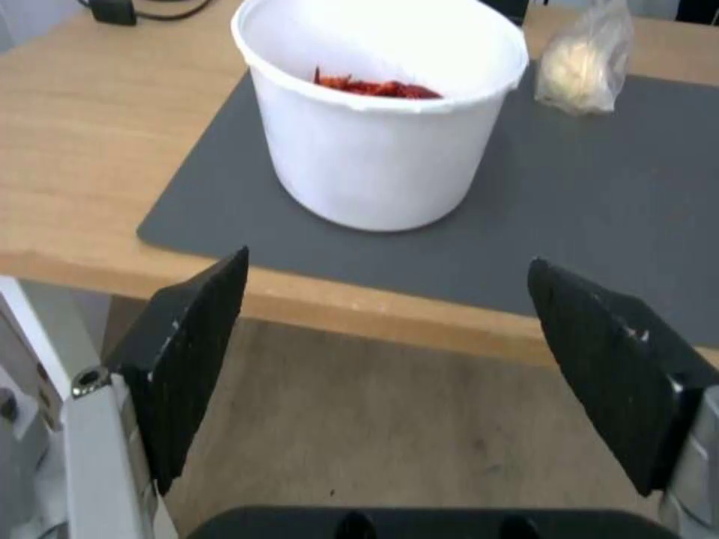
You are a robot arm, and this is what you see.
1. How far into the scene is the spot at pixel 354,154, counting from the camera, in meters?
0.253 metres
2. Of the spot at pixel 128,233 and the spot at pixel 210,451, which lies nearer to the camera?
the spot at pixel 128,233
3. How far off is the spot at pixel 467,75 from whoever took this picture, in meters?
0.356 metres
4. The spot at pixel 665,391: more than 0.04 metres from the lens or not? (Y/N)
Y
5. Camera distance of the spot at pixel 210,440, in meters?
1.066 metres
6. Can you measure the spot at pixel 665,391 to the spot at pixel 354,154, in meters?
0.205 metres
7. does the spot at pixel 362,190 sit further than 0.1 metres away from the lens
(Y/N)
Y
